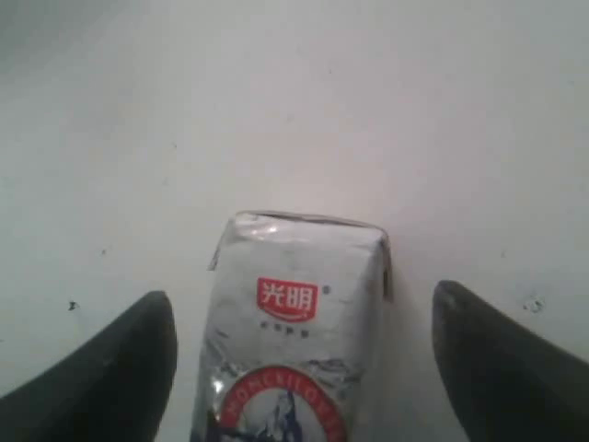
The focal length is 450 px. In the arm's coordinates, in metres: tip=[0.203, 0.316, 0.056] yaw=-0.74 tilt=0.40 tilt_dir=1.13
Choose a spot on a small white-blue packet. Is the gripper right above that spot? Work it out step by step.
Small white-blue packet: at (299, 322)
Going straight down, the gripper lands at: (299, 329)
Error right in the image ≈ 0.001 m
Error up in the image ≈ 0.002 m
Image right, in the arm's axes = (cos(yaw), sin(yaw)) = (cos(-0.74), sin(-0.74)) = (0.738, -0.674)
Image up, in the arm's axes = (-sin(yaw), cos(yaw)) = (0.674, 0.738)
Move = error right × image right + error up × image up = 0.001 × (0.738, -0.674) + 0.002 × (0.674, 0.738) = (0.002, 0.001) m
Goal = tip + move = (0.203, 0.316) + (0.002, 0.001) = (0.205, 0.317) m
Distance to move = √(0.002² + 0.001²) = 0.002 m
Lined up (within 0.02 m)? 0.002 < 0.02, so yes
